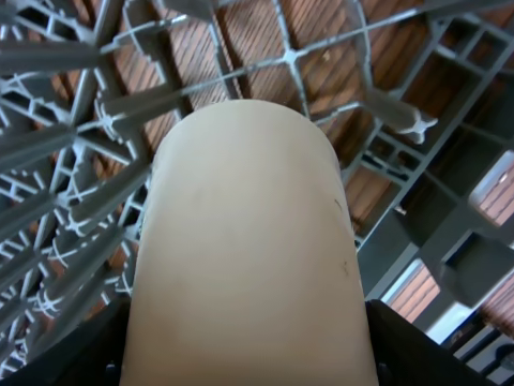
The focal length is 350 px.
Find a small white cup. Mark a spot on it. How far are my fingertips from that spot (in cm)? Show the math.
Where the fingertips would meet: at (245, 319), depth ≈ 9.5 cm
Small white cup: at (244, 247), depth ≈ 7.7 cm
Forward = object depth − fingertip depth = 7.7 − 9.5 = -1.8 cm
Right of the fingertips ≈ 0.0 cm
Down from the fingertips ≈ -2.3 cm
Distance = √(forward² + right² + down²) = √((-1.8)² + 0.0² + (-2.3)²) = 2.9 cm
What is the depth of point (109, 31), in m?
0.202
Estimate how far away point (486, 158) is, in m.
0.165
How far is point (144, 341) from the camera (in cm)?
7.4
